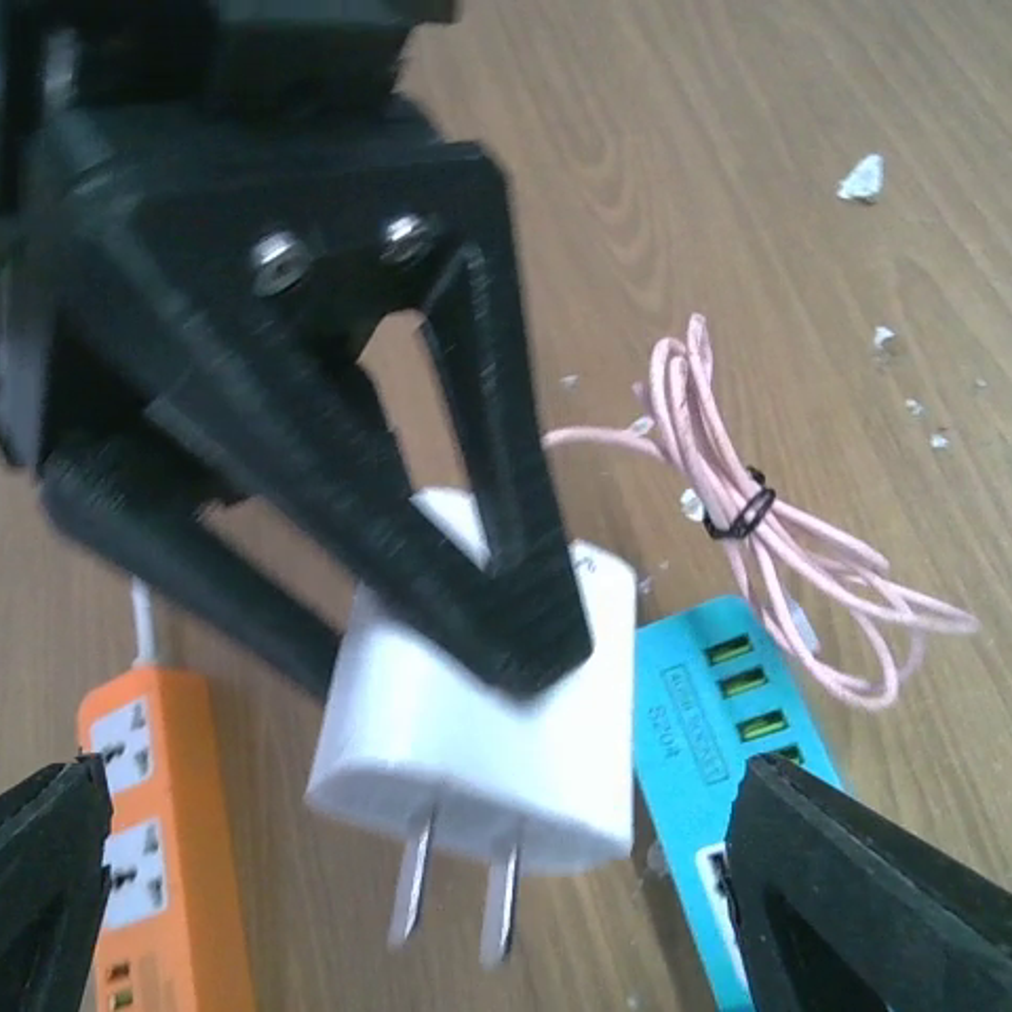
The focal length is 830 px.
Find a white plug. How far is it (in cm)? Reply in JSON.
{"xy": [437, 764], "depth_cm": 10.1}
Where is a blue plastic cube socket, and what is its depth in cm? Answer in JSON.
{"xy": [713, 675], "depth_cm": 22.8}
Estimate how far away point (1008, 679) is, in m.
0.218
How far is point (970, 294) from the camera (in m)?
0.251
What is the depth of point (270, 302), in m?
0.103
